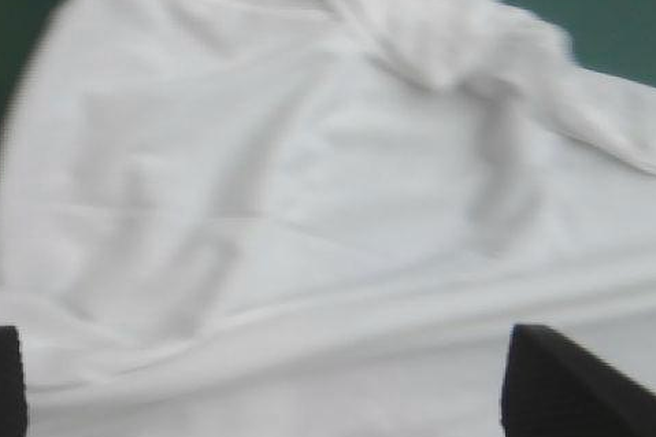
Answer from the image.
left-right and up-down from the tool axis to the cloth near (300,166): 0.019 m right / 0.035 m down
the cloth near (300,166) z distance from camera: 0.339 m
